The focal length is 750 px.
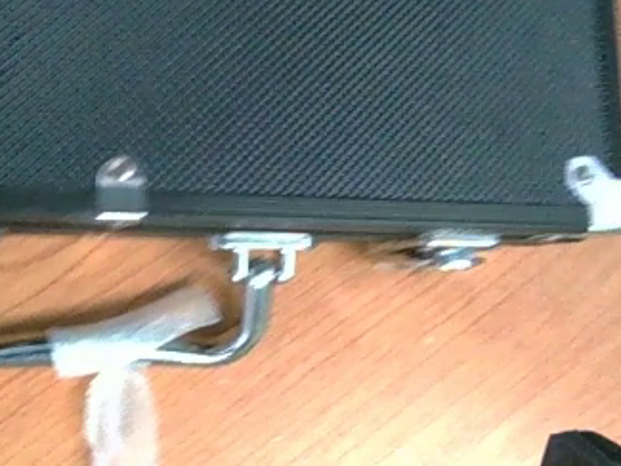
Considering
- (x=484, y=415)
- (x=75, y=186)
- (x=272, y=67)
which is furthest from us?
(x=484, y=415)

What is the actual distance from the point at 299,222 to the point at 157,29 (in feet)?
0.204

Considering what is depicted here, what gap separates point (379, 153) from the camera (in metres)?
0.206

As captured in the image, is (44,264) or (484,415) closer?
(44,264)

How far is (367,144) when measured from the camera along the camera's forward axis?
0.205 m

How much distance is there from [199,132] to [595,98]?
11.9 cm

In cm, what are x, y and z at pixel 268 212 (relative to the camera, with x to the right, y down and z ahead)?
(-1.1, -0.5, 19.3)

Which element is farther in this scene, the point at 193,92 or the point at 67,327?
the point at 67,327

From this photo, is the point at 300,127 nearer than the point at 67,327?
Yes

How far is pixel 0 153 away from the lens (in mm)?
171

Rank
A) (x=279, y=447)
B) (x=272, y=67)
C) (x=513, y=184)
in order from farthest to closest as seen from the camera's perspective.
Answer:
(x=279, y=447)
(x=513, y=184)
(x=272, y=67)

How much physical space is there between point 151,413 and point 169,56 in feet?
0.370

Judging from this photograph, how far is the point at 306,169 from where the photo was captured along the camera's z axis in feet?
0.649

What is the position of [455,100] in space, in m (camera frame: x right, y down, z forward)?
(0.040, -0.037, 0.216)

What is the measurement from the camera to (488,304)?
0.284m

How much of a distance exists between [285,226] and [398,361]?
0.091m

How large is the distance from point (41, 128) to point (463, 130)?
0.115 meters

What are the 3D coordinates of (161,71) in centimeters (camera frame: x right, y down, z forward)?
(-3.8, -4.1, 18.8)

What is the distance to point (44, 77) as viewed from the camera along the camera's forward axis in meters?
0.177

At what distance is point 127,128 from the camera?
0.600ft

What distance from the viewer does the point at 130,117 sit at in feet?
0.602

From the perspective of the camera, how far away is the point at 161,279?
242 mm

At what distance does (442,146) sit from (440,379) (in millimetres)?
98
